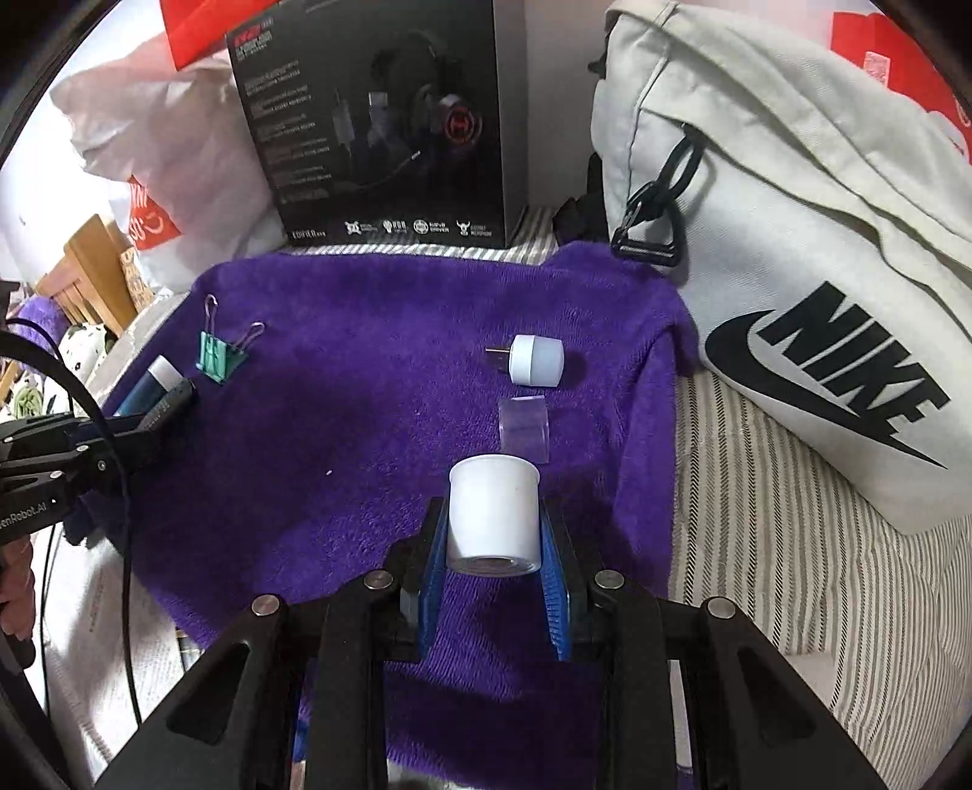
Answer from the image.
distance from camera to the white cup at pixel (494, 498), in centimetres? Approximately 10.4 centimetres.
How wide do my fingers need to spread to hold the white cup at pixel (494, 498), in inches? Looks like 1.0 inches.
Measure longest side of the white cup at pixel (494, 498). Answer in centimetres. It comes to about 3.8 centimetres.
